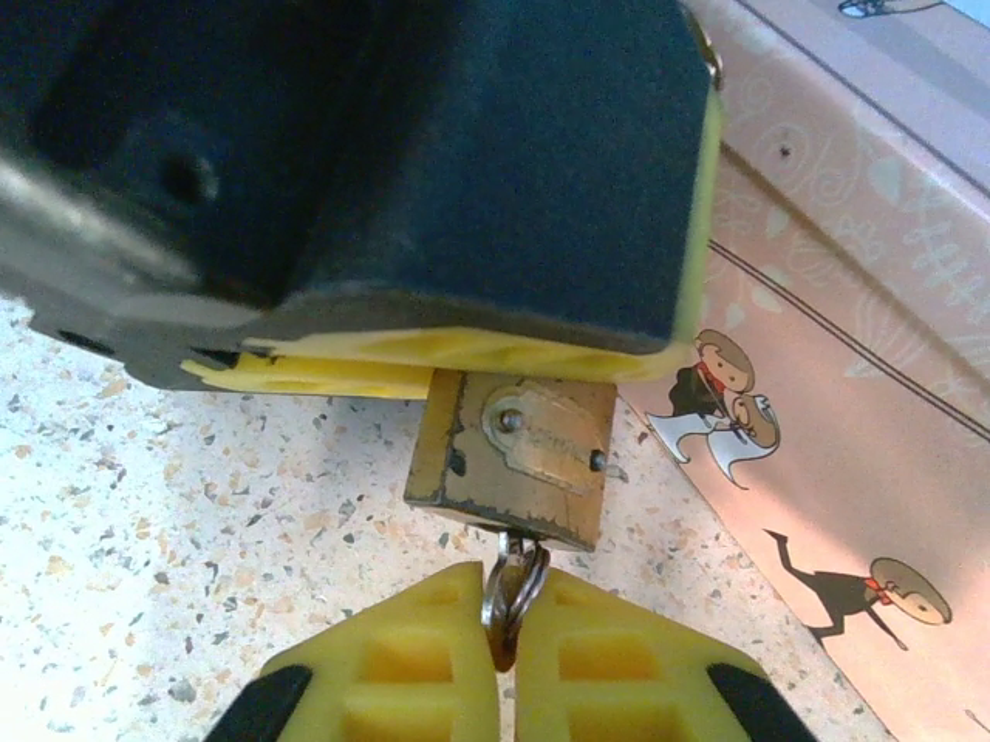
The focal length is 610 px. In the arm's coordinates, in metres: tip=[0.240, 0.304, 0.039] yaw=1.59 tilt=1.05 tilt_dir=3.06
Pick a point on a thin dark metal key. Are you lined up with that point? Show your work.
Thin dark metal key: pixel (509, 582)
Going straight down, the gripper lands at: (506, 602)
Error right in the picture ≈ -0.002 m
Error up in the picture ≈ -0.001 m
Picture right, in the arm's axes = (cos(yaw), sin(yaw)) = (cos(1.59), sin(1.59)) = (-0.019, 1.000)
Picture up, in the arm's axes = (-sin(yaw), cos(yaw)) = (-1.000, -0.019)
Move = error right * picture right + error up * picture up = -0.002 * (-0.019, 1.000) + (-0.001) * (-1.000, -0.019) = (0.001, -0.002) m
Goal = tip + move = (0.240, 0.304) + (0.001, -0.002) = (0.241, 0.302) m
Length of the move = sqrt(0.001^2 + (-0.002)^2) = 0.002 m
Lined up (within 0.02 m)? 0.002 < 0.02, so yes
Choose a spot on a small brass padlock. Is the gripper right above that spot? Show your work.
Small brass padlock: pixel (511, 455)
Going straight down, the gripper lands at: (506, 602)
Error right in the picture ≈ -0.006 m
Error up in the picture ≈ 0.008 m
Picture right, in the arm's axes = (cos(yaw), sin(yaw)) = (cos(1.59), sin(1.59)) = (-0.019, 1.000)
Picture up, in the arm's axes = (-sin(yaw), cos(yaw)) = (-1.000, -0.019)
Move = error right * picture right + error up * picture up = -0.006 * (-0.019, 1.000) + 0.008 * (-1.000, -0.019) = (-0.008, -0.006) m
Goal = tip + move = (0.240, 0.304) + (-0.008, -0.006) = (0.232, 0.298) m
Length of the move = sqrt((-0.008)^2 + (-0.006)^2) = 0.010 m
Lined up (within 0.02 m)? 0.010 < 0.02, so yes
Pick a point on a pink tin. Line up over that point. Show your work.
Pink tin: pixel (836, 388)
Going straight down, the gripper lands at: (506, 602)
Error right in the picture ≈ 0.051 m
Error up in the picture ≈ 0.029 m
Picture right, in the arm's axes = (cos(yaw), sin(yaw)) = (cos(1.59), sin(1.59)) = (-0.019, 1.000)
Picture up, in the arm's axes = (-sin(yaw), cos(yaw)) = (-1.000, -0.019)
Move = error right * picture right + error up * picture up = 0.051 * (-0.019, 1.000) + 0.029 * (-1.000, -0.019) = (-0.030, 0.050) m
Goal = tip + move = (0.240, 0.304) + (-0.030, 0.050) = (0.210, 0.354) m
Length of the move = sqrt((-0.030)^2 + 0.050^2) = 0.058 m
Already lined up (within 0.02 m)? 0.058 >= 0.02, so no
